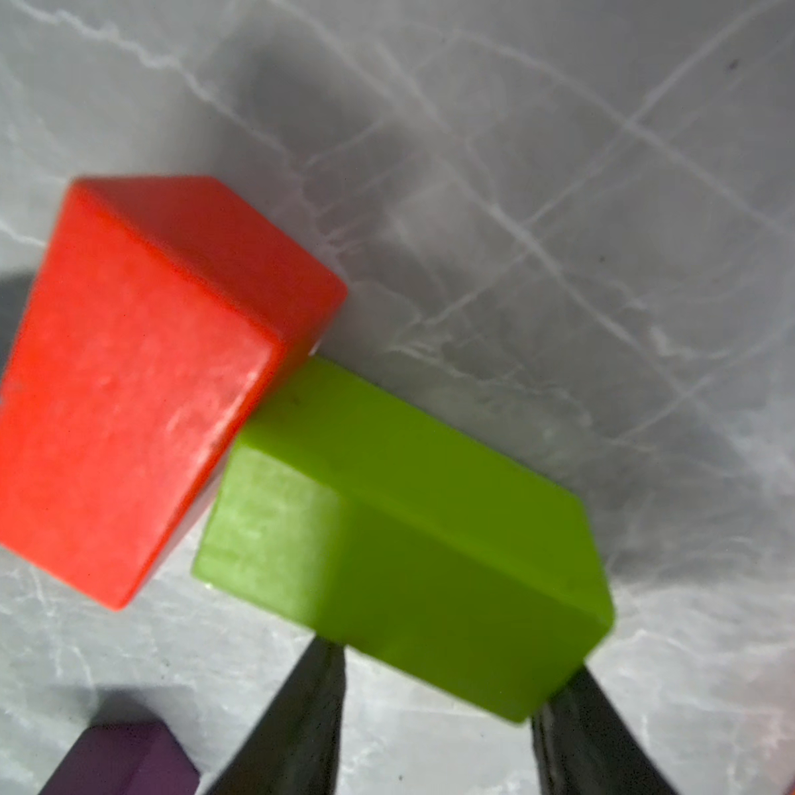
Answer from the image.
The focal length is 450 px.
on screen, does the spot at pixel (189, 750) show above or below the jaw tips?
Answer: below
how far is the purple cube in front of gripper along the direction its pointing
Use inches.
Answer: 0.4 in
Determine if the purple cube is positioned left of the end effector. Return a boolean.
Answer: true
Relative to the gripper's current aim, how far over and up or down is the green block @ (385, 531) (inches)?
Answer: left: 0.2 in; up: 1.6 in
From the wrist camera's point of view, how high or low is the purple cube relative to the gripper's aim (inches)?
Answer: down: 2.5 in
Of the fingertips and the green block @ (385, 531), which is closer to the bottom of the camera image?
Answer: the fingertips
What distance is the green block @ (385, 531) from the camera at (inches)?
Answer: 2.6 in
